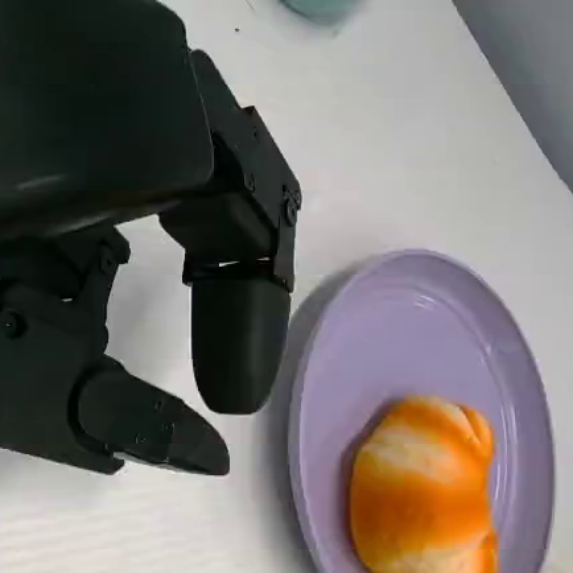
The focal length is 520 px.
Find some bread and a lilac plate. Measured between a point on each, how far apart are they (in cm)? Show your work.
Bread: pixel (423, 535), depth ≈ 20.6 cm
Lilac plate: pixel (415, 324), depth ≈ 28.5 cm
Difference in the image plane ≈ 8.8 cm
Depth difference = 28.5 − 20.6 = 7.9 cm
Total distance = √(difference in the image plane² + depth difference²) = √(8.8² + 7.9²) = 11.8 cm
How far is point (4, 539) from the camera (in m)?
0.169
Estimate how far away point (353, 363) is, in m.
0.255
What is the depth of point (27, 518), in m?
0.173
